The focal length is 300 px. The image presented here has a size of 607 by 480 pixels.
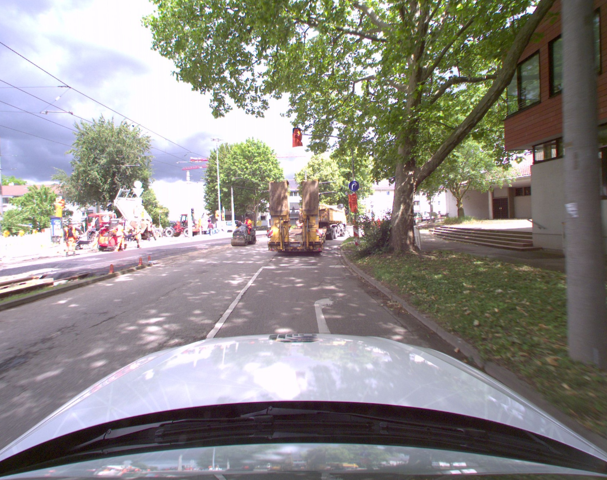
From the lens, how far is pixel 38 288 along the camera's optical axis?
7.58 m

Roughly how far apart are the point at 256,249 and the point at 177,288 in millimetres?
10052

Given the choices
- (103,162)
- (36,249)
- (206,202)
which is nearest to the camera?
(36,249)

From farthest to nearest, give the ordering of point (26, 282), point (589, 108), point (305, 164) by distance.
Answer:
point (305, 164) → point (26, 282) → point (589, 108)

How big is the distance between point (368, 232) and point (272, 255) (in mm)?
4958

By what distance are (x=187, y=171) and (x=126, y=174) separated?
96.3 feet

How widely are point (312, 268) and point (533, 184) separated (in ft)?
30.6

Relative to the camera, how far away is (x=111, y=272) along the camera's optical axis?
8.65 metres

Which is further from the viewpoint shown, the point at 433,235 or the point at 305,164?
the point at 305,164

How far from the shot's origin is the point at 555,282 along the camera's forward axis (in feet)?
19.3

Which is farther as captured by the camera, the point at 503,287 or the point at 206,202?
the point at 206,202

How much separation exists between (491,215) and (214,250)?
29.5 m

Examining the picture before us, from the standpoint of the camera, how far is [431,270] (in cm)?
754

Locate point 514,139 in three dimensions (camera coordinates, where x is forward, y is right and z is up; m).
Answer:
(11.86, 8.26, 3.91)

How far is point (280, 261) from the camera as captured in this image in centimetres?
1200

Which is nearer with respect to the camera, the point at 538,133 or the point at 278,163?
the point at 538,133

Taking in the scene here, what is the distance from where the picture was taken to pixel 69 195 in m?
43.9

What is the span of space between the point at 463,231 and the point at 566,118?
58.3 feet

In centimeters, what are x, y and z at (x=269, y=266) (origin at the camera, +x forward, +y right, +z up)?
(1077, -128, -92)

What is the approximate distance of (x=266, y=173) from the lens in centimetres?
4220

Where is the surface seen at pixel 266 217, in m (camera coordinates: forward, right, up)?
(63.59, -8.28, 4.95)

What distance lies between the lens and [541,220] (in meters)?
11.7

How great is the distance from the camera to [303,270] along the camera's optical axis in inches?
384
